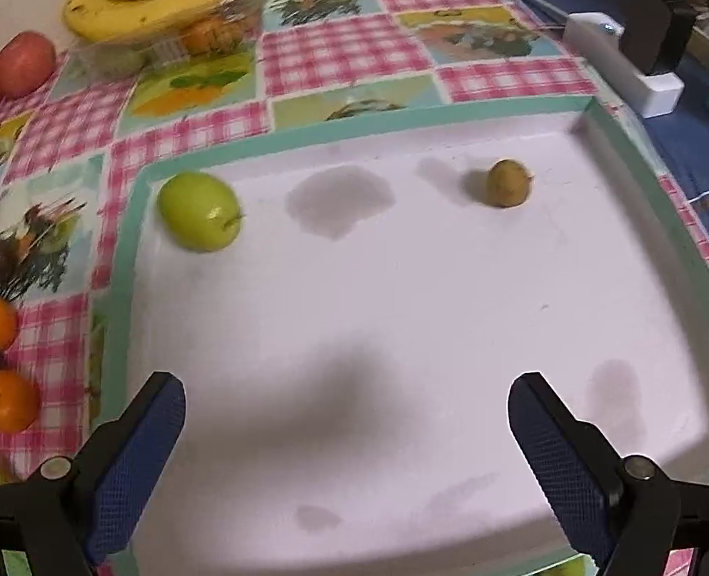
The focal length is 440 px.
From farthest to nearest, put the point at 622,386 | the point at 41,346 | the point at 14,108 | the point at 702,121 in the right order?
the point at 14,108, the point at 702,121, the point at 41,346, the point at 622,386

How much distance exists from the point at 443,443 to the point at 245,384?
0.300 ft

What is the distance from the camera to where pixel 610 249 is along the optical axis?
0.212m

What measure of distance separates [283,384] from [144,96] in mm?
271

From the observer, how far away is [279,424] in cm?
18.3

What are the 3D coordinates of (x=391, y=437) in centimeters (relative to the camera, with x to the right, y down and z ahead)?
(1.6, 6.3, 17.8)

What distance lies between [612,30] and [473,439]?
348mm

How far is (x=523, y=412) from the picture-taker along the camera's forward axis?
10.1 centimetres

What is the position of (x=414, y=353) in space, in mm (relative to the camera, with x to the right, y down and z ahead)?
(27, 30, 195)

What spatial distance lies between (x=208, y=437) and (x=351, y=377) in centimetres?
7.0

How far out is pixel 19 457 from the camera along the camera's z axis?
0.178 metres

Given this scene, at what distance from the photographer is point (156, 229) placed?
0.772ft

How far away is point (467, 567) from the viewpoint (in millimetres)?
149

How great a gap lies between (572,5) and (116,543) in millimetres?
533

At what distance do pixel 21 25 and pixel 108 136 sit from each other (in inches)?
12.47

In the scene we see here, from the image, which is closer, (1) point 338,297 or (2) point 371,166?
(1) point 338,297

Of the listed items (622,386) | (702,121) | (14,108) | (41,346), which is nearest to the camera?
(622,386)

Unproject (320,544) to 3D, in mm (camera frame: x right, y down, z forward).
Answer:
(-13, 106, 158)

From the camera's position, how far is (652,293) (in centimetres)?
19.7

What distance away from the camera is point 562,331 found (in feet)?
0.632

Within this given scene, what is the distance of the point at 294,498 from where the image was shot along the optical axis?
6.60 inches

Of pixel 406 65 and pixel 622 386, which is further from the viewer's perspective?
pixel 406 65

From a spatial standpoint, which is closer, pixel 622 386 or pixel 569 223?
pixel 622 386
